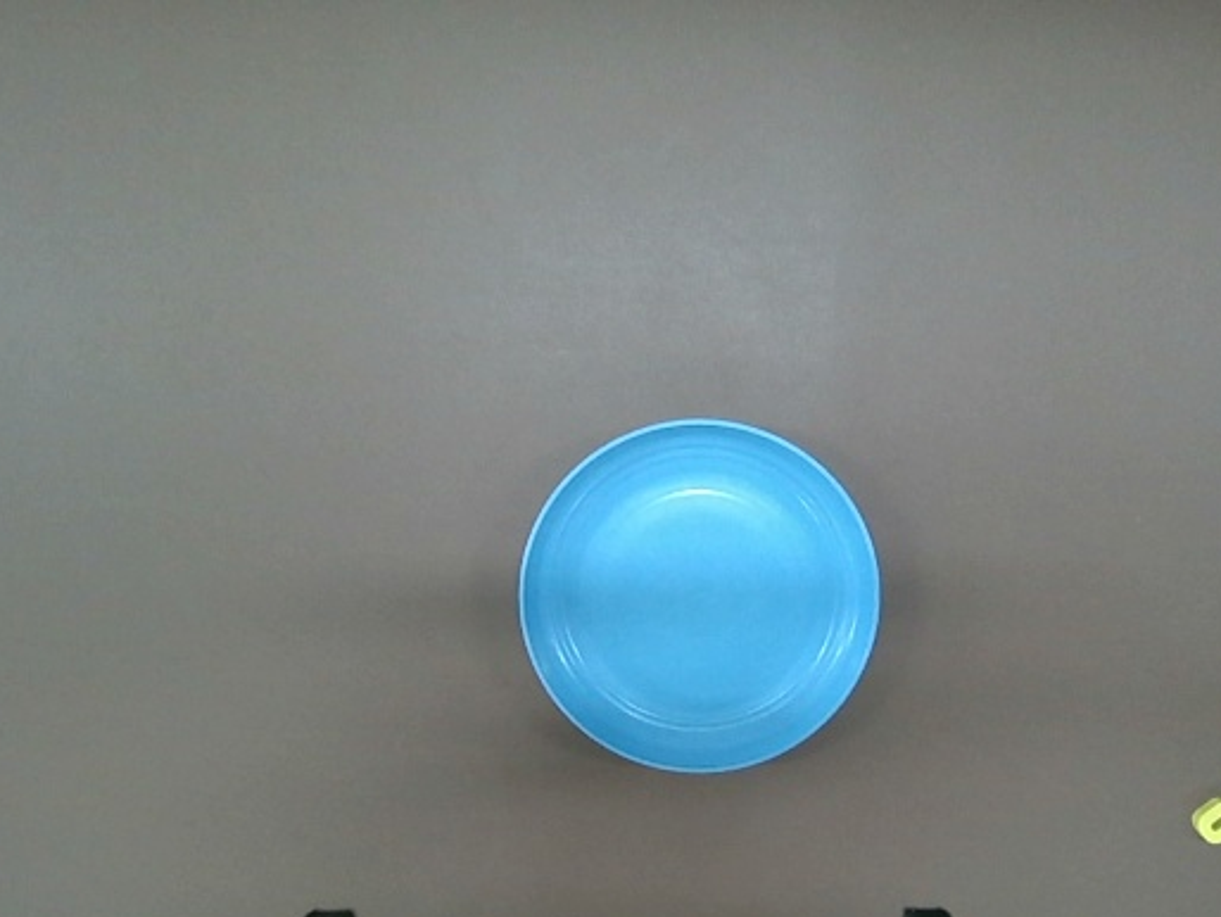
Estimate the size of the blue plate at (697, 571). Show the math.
True size ≈ 19.5 cm
Opposite edges: (521, 596), (877, 596)
Size in pixels = 877 - 521 = 356 px
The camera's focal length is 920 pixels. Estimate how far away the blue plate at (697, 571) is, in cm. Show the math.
Depth = focal length × true size / size in pixels = 920 × 19.5 / 356 = 50.4 cm
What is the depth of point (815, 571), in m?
0.521
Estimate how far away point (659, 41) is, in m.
0.477
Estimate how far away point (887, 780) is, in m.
0.550
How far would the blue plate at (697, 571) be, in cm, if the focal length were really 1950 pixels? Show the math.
Depth = focal length × true size / size in pixels = 1950 × 19.5 / 356 = 106.8 cm
